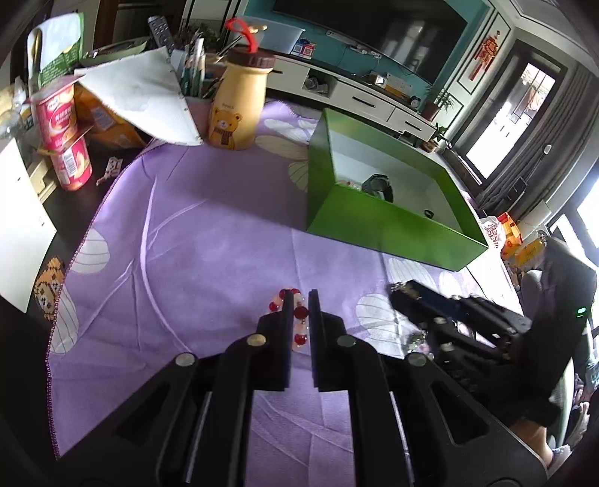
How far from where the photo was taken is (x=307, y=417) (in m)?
0.138

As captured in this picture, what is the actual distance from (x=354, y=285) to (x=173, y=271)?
0.175 metres

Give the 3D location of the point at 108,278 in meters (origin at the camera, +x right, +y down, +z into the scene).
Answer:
(-0.160, 0.034, 0.141)

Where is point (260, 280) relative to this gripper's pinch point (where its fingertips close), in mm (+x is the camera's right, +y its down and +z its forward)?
(-34, 3, 66)

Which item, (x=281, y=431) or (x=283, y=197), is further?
(x=283, y=197)

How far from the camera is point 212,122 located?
26.6cm

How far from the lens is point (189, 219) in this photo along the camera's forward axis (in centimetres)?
20.6

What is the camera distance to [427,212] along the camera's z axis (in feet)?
1.259

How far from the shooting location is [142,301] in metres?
0.145

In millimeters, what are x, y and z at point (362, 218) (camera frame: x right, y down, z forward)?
(64, -19, 227)

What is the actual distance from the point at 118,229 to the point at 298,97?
70.63 inches

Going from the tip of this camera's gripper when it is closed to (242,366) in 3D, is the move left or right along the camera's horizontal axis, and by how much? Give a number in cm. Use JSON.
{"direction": "left", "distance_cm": 1.8}

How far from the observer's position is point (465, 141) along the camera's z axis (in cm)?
226.3

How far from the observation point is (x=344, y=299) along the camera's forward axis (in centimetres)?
21.7

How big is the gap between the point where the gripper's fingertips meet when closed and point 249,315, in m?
0.065

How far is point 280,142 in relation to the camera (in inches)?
13.68

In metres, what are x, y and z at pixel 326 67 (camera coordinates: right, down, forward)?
(0.209, -1.308, 1.412)

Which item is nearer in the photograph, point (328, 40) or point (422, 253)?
point (422, 253)

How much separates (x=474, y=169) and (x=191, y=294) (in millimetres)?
3234

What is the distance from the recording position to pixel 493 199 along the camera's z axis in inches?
66.51

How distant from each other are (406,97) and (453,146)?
1.127 meters

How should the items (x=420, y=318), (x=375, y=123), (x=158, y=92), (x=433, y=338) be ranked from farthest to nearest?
(x=375, y=123) → (x=158, y=92) → (x=420, y=318) → (x=433, y=338)

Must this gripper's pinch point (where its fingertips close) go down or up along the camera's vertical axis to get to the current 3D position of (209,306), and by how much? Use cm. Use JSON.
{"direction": "down", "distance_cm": 2.0}

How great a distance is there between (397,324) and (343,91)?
72.36 inches

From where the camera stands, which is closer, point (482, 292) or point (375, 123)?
point (482, 292)

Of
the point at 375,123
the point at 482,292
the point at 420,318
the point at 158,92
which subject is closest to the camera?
the point at 420,318

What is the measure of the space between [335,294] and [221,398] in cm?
17.6
